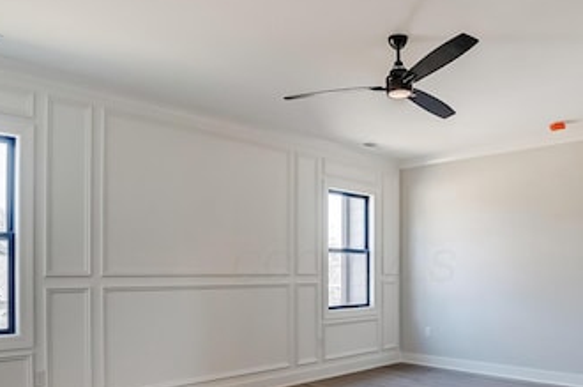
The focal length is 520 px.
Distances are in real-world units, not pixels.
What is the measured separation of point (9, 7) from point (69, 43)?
0.47m

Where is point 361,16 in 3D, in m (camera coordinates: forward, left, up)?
(3.17, -0.42, 1.01)

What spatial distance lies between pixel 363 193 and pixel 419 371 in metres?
2.35

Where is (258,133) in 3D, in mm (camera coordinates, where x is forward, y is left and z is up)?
(5563, 310, 592)

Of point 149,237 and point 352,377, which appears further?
point 352,377

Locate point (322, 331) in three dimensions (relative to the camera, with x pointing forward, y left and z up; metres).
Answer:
(5.91, -0.38, -1.63)

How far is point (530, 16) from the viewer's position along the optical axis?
3.07 m

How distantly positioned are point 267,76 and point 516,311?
3.82 metres

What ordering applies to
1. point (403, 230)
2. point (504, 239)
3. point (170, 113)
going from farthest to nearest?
1. point (403, 230)
2. point (504, 239)
3. point (170, 113)

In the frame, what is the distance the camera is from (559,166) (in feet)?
18.0

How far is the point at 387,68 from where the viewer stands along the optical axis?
3.86 m

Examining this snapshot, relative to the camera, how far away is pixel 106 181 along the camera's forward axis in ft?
14.8

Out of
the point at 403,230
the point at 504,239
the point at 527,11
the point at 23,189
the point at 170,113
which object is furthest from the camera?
the point at 403,230

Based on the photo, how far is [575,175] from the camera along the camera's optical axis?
17.5 ft

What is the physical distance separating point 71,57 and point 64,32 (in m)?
0.41

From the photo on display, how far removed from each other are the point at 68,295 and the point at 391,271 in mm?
4083

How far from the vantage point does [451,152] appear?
6447mm

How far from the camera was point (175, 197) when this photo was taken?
4900mm

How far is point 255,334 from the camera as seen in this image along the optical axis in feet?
17.4

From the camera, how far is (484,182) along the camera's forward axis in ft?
20.1

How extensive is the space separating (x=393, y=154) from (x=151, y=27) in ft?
13.0

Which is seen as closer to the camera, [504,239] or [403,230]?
[504,239]

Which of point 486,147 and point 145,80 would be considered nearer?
point 145,80
